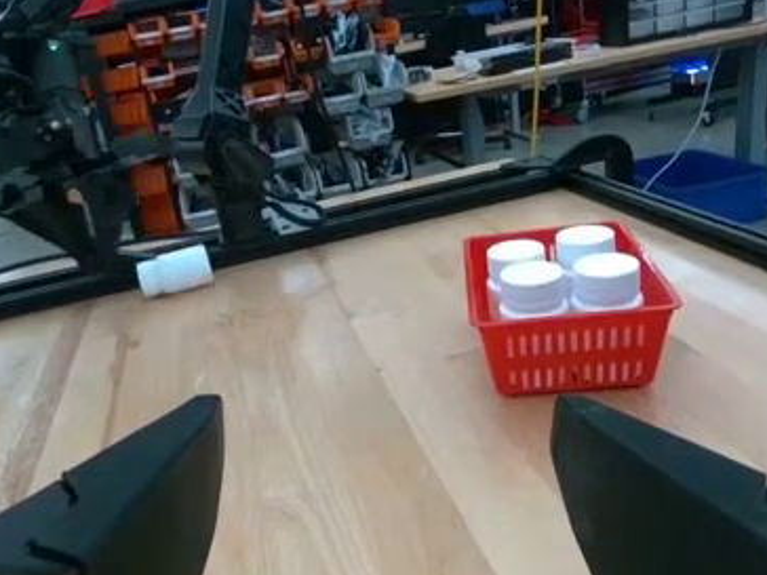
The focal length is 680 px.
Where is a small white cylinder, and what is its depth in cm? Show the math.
Location: (173, 272)
Edges: (139, 281), (210, 263)
Size in pixels = √((210 − 139)² + (281 − 263)²) = 73 px
Physical size ≈ 7.5 cm
Depth = focal length × physical size ÷ size in pixels = 680 × 7.5 ÷ 73 = 69.9 cm
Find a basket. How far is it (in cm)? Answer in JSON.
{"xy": [576, 352], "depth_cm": 39.3}
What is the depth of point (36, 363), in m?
0.604
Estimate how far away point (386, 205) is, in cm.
78.8
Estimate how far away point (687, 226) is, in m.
0.594
